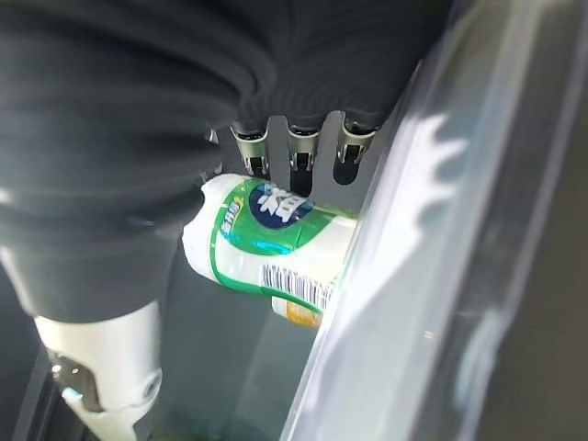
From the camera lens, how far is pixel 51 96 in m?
0.04

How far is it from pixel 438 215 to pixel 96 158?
0.05 meters

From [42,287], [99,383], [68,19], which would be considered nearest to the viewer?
[68,19]

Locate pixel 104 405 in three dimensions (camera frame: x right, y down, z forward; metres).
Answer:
(-0.050, 0.049, 0.083)

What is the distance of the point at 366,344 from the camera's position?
62mm

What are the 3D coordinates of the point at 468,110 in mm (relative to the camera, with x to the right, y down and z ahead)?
(34, -23, 53)

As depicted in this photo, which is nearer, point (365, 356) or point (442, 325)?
point (442, 325)

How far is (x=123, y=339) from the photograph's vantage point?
0.251 ft

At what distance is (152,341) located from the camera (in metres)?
0.09

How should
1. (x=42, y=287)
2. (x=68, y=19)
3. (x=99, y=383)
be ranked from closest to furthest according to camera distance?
(x=68, y=19) → (x=42, y=287) → (x=99, y=383)

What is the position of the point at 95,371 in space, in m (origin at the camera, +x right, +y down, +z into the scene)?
(-0.048, 0.036, 0.076)

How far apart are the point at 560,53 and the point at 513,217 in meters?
0.02

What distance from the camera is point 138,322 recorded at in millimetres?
78

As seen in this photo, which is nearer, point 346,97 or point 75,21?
point 75,21

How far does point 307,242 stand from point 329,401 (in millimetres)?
60

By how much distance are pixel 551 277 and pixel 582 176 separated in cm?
1.6

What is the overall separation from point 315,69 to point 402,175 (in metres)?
0.04

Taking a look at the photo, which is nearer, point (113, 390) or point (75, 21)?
point (75, 21)

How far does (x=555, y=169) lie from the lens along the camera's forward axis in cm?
4.2

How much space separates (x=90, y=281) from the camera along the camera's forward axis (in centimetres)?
6.2

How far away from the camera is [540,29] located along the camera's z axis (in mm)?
38

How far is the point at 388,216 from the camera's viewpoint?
74mm

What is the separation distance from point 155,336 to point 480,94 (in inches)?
3.94
